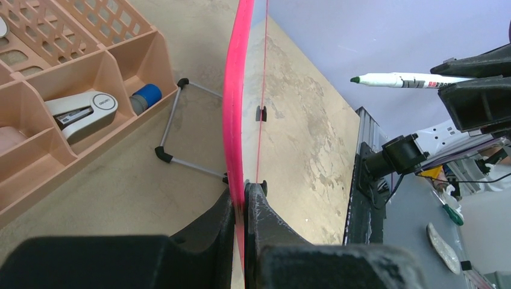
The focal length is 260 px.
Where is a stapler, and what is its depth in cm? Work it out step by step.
Pixel: (82, 111)
Edge pixels: (77, 94), (96, 130)
Size in pixels = sqrt((96 - 77)^2 + (130 - 94)^2) = 41 px
Actual size: about 3.9 cm
Distance = focal length * actual size / size in pixels = 260 * 3.9 / 41 = 24.7 cm
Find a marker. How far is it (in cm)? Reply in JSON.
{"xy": [396, 79], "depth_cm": 16.5}
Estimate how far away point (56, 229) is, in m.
0.24
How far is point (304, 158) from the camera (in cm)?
55.1
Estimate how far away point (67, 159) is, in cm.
24.3
